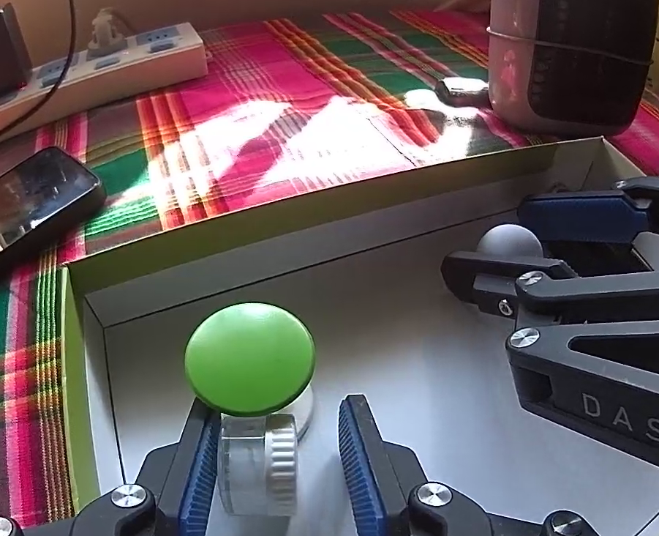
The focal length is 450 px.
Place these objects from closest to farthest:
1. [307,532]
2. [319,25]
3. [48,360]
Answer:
[307,532] → [48,360] → [319,25]

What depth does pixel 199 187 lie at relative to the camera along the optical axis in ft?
0.670

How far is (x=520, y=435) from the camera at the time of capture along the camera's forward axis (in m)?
0.127

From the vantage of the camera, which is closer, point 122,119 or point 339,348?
point 339,348

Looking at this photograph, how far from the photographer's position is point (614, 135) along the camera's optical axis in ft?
0.832

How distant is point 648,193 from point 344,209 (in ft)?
0.373

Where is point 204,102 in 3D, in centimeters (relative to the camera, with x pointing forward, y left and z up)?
(26.5, 7.7, 10.6)

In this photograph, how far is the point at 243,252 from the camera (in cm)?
15.1

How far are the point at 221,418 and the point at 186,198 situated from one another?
0.402 ft

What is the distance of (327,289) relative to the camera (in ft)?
0.534

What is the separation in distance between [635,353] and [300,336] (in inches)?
3.15

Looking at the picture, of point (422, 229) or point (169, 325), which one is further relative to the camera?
point (422, 229)

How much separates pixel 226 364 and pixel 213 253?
0.162ft

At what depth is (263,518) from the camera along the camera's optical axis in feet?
0.355

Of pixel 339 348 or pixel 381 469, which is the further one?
pixel 339 348

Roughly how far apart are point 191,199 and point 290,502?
0.476 ft

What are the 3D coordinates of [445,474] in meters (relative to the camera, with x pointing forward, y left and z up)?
(0.119, -0.035, -0.059)

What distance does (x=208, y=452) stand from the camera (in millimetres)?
94

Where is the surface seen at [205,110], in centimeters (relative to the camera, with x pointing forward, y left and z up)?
(25.6, 7.3, 9.7)

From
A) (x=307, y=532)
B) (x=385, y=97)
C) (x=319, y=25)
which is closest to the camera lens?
(x=307, y=532)

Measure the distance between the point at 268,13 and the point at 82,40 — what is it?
0.631 feet

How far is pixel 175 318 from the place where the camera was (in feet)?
0.496

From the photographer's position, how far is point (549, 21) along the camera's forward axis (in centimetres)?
19.6
